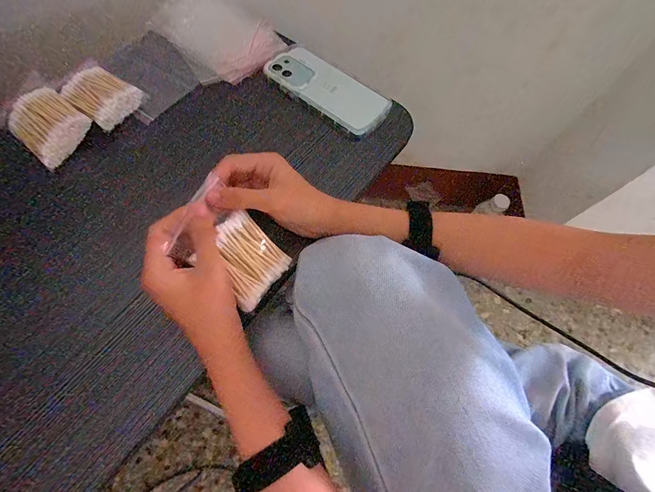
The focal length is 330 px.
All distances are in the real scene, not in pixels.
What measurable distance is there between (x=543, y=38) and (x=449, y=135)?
0.249m

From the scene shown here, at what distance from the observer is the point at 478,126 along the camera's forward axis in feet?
2.333

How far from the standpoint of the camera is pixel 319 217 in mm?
315

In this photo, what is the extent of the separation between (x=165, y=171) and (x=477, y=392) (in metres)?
0.455

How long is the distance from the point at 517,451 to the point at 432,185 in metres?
0.688

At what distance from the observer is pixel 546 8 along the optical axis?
470 millimetres

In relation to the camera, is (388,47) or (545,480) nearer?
(545,480)

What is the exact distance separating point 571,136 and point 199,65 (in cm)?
71.8

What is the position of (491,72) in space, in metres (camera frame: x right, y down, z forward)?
(0.295, -0.313, 0.595)

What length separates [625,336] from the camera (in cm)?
33.3

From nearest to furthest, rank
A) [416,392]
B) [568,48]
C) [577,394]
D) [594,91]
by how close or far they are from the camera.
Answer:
[416,392] < [577,394] < [568,48] < [594,91]

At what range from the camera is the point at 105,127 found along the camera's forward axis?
0.375 meters

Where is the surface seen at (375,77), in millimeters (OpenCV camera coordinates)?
(97, -341, 667)

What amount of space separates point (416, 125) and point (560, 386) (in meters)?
0.582

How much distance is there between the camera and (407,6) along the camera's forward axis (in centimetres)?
52.1

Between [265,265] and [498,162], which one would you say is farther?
[498,162]

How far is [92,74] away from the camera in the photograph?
0.384 metres

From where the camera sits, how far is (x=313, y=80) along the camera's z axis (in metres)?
0.429

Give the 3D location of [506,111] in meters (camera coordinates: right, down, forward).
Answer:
(0.364, -0.272, 0.671)

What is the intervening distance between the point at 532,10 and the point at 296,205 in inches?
18.62

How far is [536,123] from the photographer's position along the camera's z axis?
2.229 feet

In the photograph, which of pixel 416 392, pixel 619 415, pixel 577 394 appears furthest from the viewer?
pixel 577 394

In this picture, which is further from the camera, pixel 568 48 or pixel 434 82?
pixel 434 82
